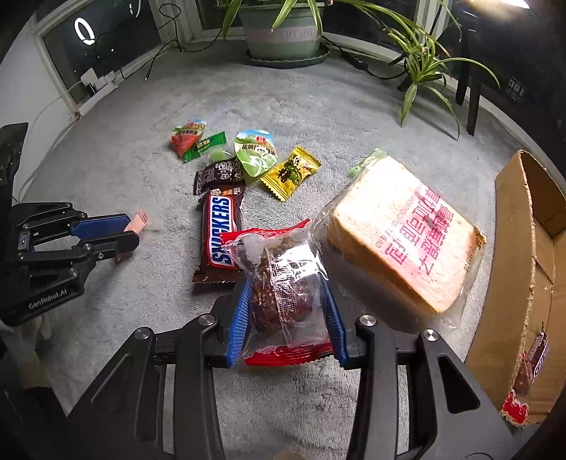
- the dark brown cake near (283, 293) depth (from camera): 10.0 centimeters
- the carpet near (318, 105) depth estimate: 23.0 centimeters
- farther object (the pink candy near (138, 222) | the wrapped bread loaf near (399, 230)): The pink candy
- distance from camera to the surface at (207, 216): 15.0 centimeters
